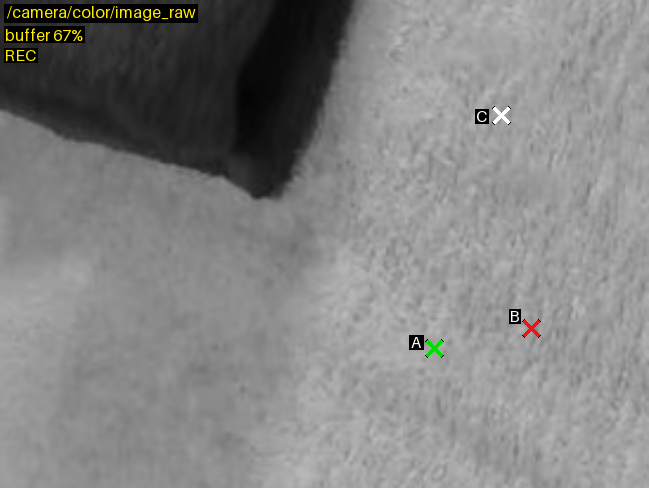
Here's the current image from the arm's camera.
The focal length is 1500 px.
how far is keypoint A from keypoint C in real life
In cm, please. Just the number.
6.6

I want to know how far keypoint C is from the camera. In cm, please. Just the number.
40.8

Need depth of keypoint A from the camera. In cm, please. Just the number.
41.2

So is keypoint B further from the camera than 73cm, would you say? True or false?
False

